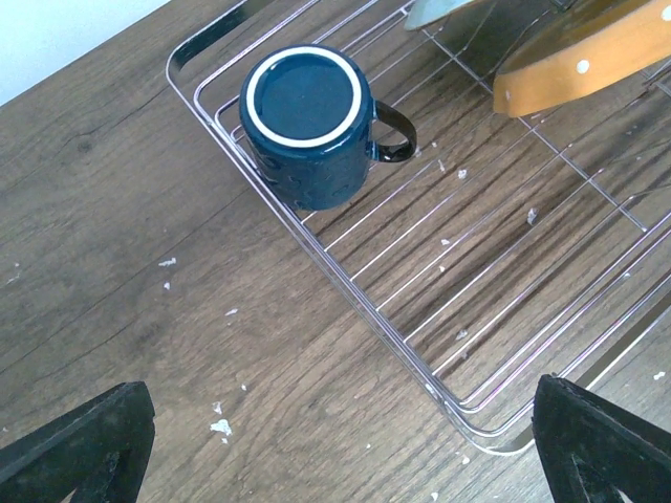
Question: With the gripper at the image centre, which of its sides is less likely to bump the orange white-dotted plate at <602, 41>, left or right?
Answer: Left

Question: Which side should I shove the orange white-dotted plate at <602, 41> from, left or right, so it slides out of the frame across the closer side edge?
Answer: Left

